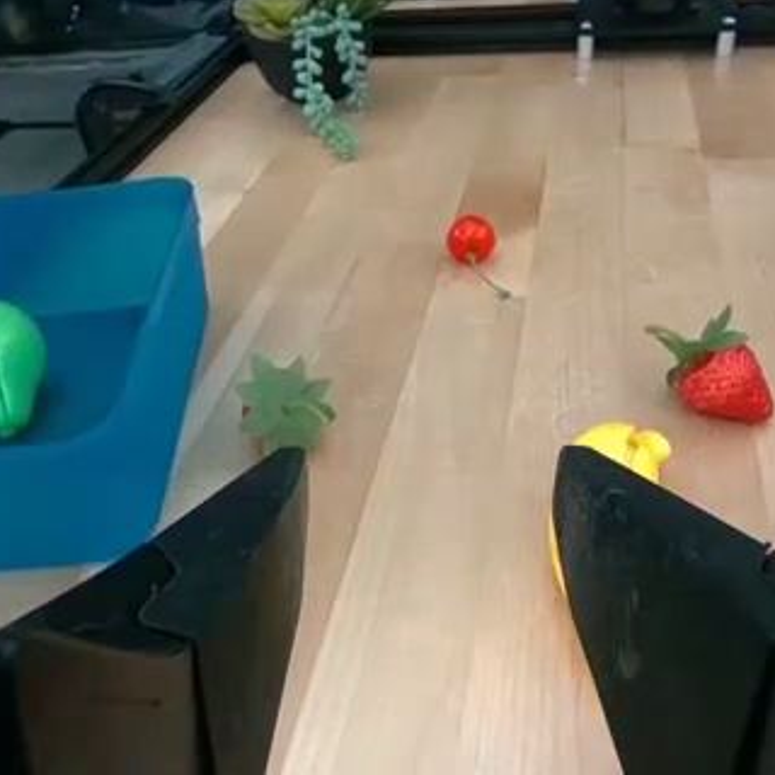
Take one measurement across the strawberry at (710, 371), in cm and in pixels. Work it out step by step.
Physical size ≈ 3.2 cm
Endpoints: (673, 387), (753, 354)
Size in the image = √((753 - 673)² + (387 - 354)²) = 87 px
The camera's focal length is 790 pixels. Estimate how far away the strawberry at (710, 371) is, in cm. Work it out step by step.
Depth = focal length × physical size / size in the image = 790 × 3.2 / 87 = 29.1 cm
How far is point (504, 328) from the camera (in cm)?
36.6
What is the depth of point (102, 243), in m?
0.394
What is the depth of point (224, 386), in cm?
35.4
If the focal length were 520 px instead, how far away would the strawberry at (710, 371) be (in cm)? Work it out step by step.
Depth = focal length × physical size / size in the image = 520 × 3.2 / 87 = 19.1 cm
